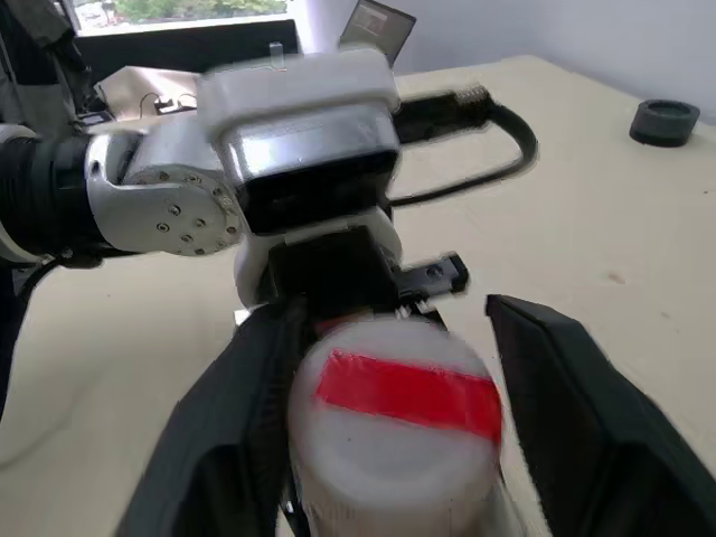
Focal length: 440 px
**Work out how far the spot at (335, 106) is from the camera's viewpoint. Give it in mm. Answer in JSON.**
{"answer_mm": 107}

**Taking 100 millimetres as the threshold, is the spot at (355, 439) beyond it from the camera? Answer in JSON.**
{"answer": false}

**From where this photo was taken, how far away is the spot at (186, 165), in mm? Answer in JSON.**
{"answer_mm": 205}

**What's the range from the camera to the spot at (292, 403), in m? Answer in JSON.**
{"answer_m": 0.082}

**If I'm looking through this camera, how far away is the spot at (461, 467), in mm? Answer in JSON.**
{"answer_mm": 72}

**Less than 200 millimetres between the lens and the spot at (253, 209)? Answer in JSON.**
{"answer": true}

